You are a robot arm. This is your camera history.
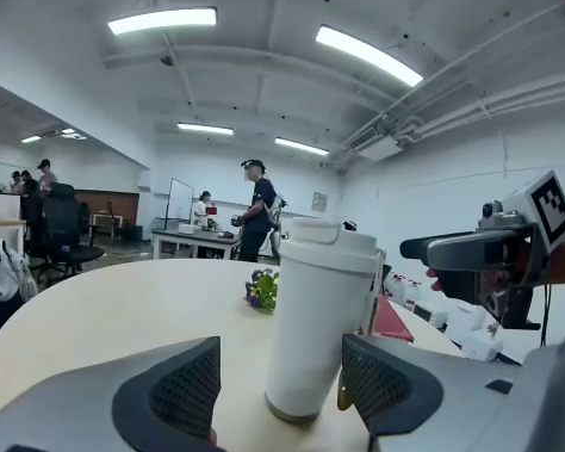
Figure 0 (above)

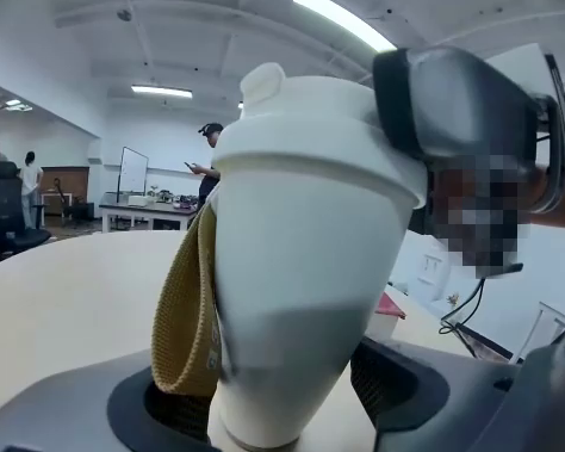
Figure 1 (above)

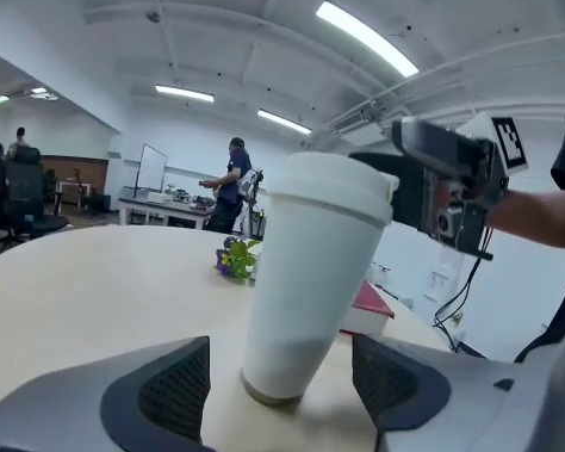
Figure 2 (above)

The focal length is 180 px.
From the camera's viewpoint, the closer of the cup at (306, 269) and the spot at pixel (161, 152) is the cup at (306, 269).
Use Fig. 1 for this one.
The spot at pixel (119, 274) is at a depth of 27.1cm.
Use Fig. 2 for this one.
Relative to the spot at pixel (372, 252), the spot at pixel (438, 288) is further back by 172.7cm.
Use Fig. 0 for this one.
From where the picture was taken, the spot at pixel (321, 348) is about 11.8cm away.
